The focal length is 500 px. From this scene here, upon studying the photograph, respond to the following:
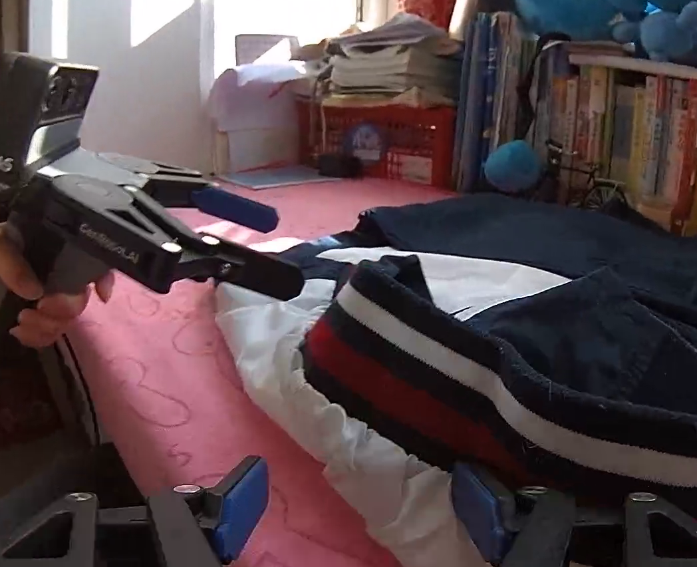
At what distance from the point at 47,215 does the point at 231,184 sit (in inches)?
25.66

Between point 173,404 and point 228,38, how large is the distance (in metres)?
0.826

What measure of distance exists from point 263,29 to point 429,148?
0.446 metres

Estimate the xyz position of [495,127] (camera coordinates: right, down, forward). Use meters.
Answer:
(0.212, -0.233, 0.686)

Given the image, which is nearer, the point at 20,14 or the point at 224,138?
the point at 20,14

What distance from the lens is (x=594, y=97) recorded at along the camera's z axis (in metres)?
0.595

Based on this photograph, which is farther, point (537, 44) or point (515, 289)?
point (537, 44)

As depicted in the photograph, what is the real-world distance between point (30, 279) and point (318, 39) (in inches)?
36.33

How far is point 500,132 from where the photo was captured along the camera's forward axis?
68.2cm

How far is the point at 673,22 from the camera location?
0.479m

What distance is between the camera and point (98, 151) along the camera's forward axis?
2.444 feet

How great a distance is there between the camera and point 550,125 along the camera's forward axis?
0.651 meters

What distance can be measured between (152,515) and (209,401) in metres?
0.184

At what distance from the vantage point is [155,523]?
0.075 m

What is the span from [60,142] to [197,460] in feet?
0.581

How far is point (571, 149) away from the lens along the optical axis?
0.638 metres

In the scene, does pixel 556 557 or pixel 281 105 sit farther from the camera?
pixel 281 105

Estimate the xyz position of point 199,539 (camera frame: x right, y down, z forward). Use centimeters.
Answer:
(-2.5, 4.1, 7.1)

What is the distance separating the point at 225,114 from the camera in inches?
34.45

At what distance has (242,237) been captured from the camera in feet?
1.749

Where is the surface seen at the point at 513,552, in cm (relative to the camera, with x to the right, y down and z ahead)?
(2.6, 4.1, 6.6)

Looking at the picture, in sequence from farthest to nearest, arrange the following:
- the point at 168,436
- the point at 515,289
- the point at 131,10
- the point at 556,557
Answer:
the point at 131,10 → the point at 515,289 → the point at 168,436 → the point at 556,557

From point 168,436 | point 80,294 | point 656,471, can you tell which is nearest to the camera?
point 656,471
